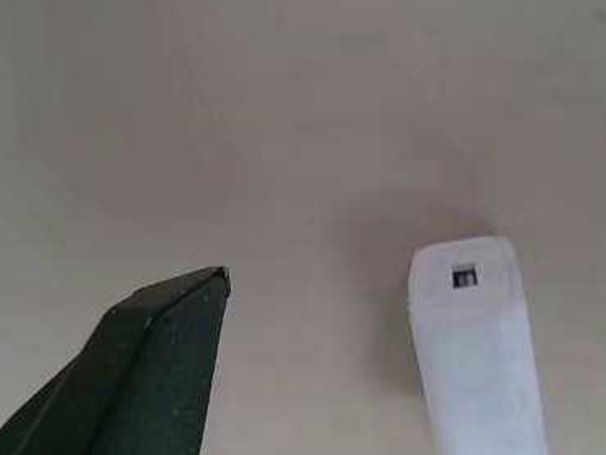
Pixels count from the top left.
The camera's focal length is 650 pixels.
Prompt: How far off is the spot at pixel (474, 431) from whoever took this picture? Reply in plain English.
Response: Seen from the camera, the spot at pixel (474, 431) lies at a depth of 12.2 cm.

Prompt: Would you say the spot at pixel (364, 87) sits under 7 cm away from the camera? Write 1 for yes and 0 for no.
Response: 0

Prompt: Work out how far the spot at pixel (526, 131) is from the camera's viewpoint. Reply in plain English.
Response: The estimated depth of the spot at pixel (526, 131) from the camera is 13.1 cm.

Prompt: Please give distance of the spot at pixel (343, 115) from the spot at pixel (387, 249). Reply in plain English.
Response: Measured point to point, the spot at pixel (343, 115) and the spot at pixel (387, 249) are 3.2 cm apart.

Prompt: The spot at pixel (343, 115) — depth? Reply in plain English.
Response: The depth at the spot at pixel (343, 115) is 13.7 cm.

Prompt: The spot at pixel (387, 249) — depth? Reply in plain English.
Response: The depth of the spot at pixel (387, 249) is 14.6 cm.

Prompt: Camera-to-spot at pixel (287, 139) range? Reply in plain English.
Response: The camera sees the spot at pixel (287, 139) at a depth of 14.1 cm.

